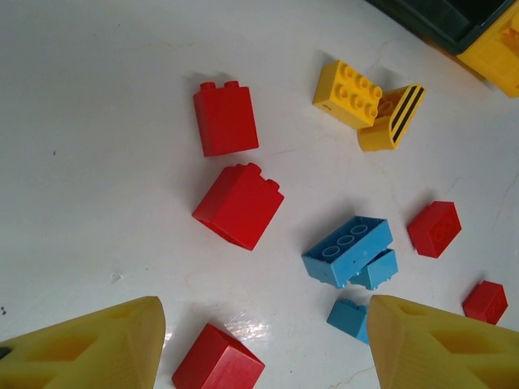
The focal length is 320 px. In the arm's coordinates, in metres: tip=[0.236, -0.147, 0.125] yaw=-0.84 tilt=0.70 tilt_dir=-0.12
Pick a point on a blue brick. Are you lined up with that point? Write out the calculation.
Blue brick: at (346, 250)
Going straight down, the gripper lands at: (164, 253)
Gap right in the picture ≈ 0.116 m
Gap up in the picture ≈ -0.006 m
Picture right, in the arm's axes = (cos(yaw), sin(yaw)) = (cos(-0.84), sin(-0.84)) = (0.667, -0.745)
Picture up, in the arm's axes = (-sin(yaw), cos(yaw)) = (0.745, 0.667)
Move = gap right * picture right + gap up * picture up = 0.116 * (0.667, -0.745) + (-0.006) * (0.745, 0.667) = (0.073, -0.090) m
Target = tip + move = (0.236, -0.147) + (0.073, -0.090) = (0.309, -0.237) m
Distance to move = sqrt(0.073^2 + (-0.090)^2) = 0.116 m
Lined up (within 0.02 m)? 0.116 >= 0.02, so no
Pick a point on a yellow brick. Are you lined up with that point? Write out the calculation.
Yellow brick: at (346, 95)
Going straight down, the gripper lands at: (164, 253)
Gap right in the picture ≈ 0.123 m
Gap up in the picture ≈ 0.103 m
Picture right, in the arm's axes = (cos(yaw), sin(yaw)) = (cos(-0.84), sin(-0.84)) = (0.667, -0.745)
Picture up, in the arm's axes = (-sin(yaw), cos(yaw)) = (0.745, 0.667)
Move = gap right * picture right + gap up * picture up = 0.123 * (0.667, -0.745) + 0.103 * (0.745, 0.667) = (0.159, -0.023) m
Target = tip + move = (0.236, -0.147) + (0.159, -0.023) = (0.395, -0.170) m
Distance to move = sqrt(0.159^2 + (-0.023)^2) = 0.161 m
Lined up (within 0.02 m)? 0.161 >= 0.02, so no
